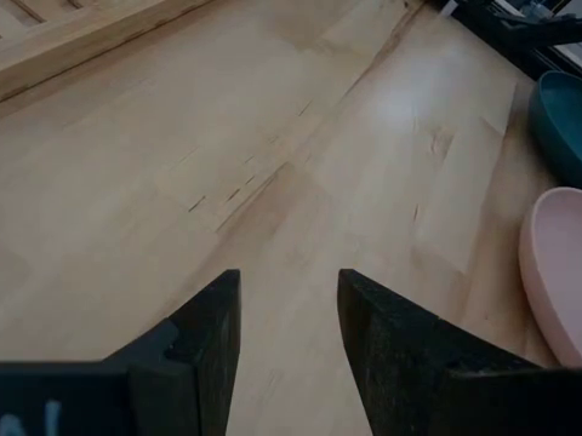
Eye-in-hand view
Along the approach direction, how far must the gripper still advance to reach the pink plate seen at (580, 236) (inches)? Return JSON.
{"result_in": 8.0}
